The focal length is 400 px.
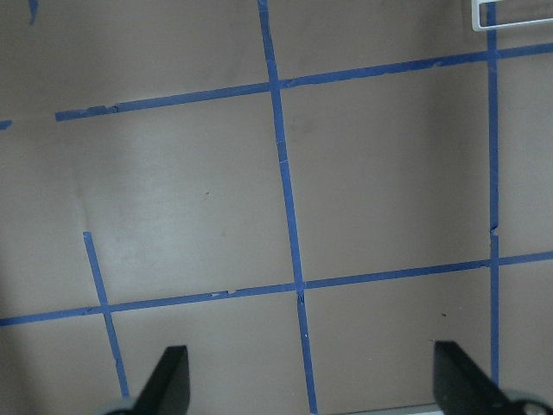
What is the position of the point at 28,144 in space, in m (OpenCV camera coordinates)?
(-0.289, -0.073, 0.463)

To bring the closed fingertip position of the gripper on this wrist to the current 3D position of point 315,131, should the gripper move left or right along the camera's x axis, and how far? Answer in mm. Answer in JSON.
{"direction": "right", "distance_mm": 31}

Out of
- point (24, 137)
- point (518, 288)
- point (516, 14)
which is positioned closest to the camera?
point (516, 14)

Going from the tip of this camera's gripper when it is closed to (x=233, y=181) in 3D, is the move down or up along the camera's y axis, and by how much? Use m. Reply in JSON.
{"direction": "up", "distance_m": 0.089}

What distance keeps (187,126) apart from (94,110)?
0.107 m

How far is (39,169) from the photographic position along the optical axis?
18.50 inches

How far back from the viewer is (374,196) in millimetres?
472

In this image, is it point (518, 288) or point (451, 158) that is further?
point (518, 288)

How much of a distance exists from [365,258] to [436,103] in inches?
7.70

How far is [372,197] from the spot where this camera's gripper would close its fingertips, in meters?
0.334

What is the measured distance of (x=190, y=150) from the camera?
18.20 inches

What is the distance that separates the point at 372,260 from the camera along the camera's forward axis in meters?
0.490

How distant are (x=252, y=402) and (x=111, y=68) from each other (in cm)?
45.1

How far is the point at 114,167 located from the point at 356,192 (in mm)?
284

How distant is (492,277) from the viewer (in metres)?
0.493

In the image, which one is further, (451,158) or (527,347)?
(527,347)

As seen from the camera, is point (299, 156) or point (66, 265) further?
point (66, 265)

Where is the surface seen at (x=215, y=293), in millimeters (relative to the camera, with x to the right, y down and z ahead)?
(-79, 108, 503)

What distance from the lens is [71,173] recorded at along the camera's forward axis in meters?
0.471

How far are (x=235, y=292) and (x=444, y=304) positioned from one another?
0.262 m

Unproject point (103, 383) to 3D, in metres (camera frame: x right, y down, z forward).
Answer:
(-0.234, 0.235, 0.536)

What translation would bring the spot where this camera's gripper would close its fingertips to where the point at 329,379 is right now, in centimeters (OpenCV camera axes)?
(5.6, 17.0, 37.0)

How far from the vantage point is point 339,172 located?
0.466 metres

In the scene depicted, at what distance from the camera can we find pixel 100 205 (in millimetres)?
479

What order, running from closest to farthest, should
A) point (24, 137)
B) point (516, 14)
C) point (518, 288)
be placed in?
point (516, 14), point (24, 137), point (518, 288)

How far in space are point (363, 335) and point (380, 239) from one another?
0.425ft

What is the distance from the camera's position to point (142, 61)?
1.446ft
